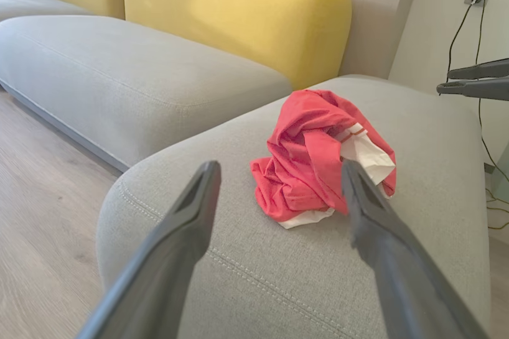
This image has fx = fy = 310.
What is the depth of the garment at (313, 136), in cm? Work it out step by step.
Physical size: about 15.6 cm
Edge pixels: (301, 91), (334, 210)
Size in pixels = sqrt((334 - 301)^2 + (210 - 91)^2) = 123 px
Depth = focal length * physical size / size in pixels = 310 * 15.6 / 123 = 39.3 cm
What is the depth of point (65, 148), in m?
1.035
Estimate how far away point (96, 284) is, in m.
0.622
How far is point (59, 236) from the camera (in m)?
0.716
